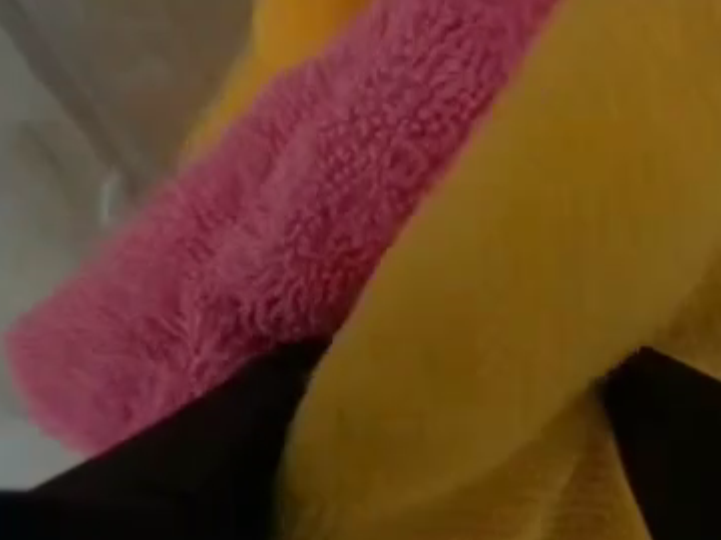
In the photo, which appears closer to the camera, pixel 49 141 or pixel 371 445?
pixel 371 445

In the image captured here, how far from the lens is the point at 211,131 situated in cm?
14.5

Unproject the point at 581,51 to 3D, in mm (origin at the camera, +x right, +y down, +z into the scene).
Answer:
(28, -28, 79)

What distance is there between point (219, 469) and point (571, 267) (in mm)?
49

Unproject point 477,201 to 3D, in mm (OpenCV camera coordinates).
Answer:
(15, -9, 80)

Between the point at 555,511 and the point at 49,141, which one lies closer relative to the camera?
the point at 555,511

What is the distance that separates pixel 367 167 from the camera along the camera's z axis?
9.2 cm

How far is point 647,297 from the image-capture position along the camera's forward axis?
87 millimetres

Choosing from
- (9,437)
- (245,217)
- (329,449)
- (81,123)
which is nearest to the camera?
(329,449)

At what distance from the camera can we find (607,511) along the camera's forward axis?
98 mm

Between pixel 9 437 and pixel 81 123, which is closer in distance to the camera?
pixel 81 123

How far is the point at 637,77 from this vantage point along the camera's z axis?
3.12 inches

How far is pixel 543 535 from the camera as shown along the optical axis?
0.10 m

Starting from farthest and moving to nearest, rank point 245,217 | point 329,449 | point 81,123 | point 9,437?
1. point 9,437
2. point 81,123
3. point 245,217
4. point 329,449

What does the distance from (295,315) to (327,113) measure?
30 mm

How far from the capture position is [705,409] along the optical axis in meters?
0.07

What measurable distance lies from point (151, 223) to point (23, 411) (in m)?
0.12

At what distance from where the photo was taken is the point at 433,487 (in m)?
0.08

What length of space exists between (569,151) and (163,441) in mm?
58

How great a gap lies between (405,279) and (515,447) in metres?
0.03

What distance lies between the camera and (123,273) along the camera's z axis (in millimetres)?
108

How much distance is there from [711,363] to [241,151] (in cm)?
8.2

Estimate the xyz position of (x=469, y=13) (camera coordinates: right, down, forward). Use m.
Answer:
(0.015, -0.035, 0.087)
